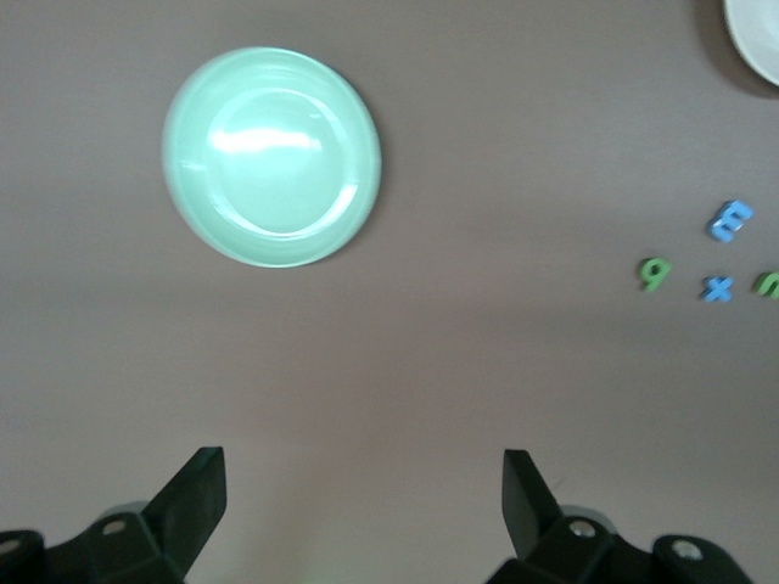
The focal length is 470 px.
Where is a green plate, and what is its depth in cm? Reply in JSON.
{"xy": [272, 152], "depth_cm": 46.1}
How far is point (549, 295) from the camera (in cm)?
49.5
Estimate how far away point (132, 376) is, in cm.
53.4
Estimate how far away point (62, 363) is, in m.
0.533
